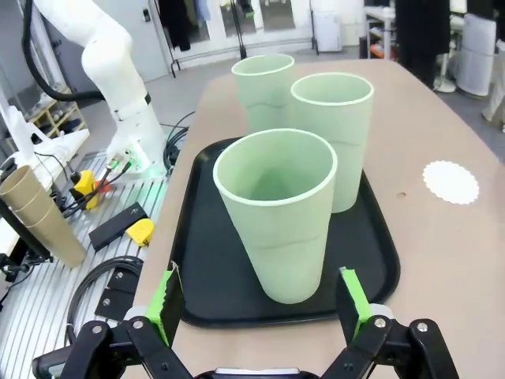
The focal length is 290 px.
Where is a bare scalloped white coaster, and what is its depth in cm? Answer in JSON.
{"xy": [450, 181], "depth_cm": 36.3}
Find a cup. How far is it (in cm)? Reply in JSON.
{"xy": [274, 175], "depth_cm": 25.1}
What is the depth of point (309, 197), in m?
0.168
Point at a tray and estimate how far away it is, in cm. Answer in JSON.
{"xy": [225, 296], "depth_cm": 29.6}
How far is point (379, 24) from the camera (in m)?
2.431
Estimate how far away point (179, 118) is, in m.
2.595
